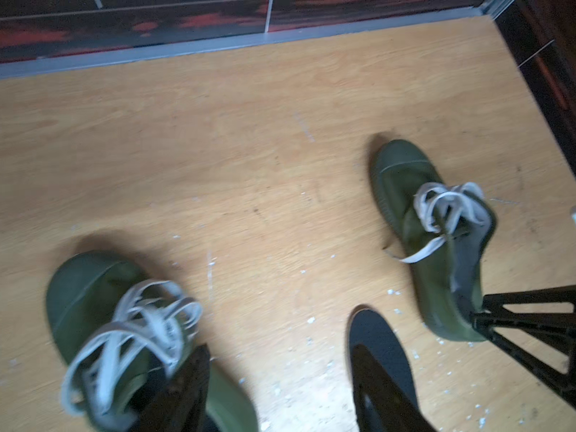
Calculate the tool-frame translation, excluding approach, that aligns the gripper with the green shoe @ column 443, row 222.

Right 18.3cm, down 3.4cm.

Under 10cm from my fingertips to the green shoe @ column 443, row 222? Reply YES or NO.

NO.

